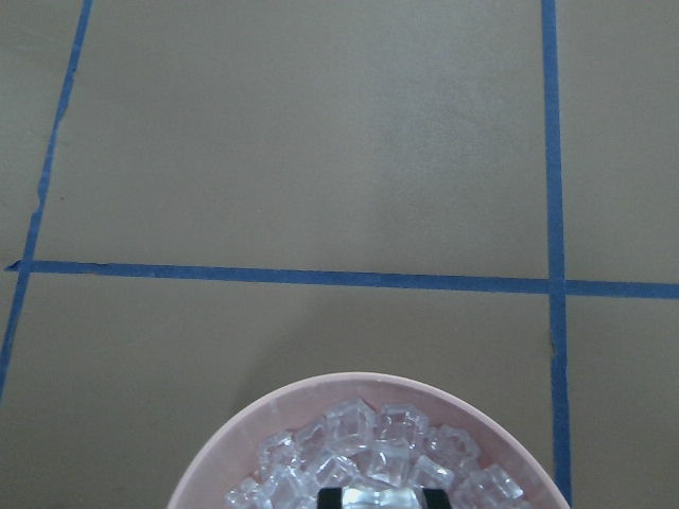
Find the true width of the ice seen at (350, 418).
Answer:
~2.6 cm
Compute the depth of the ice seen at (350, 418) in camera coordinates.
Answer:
~28.0 cm
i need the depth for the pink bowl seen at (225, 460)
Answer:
~26.2 cm
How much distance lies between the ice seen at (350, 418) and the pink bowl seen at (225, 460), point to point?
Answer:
~7.2 cm
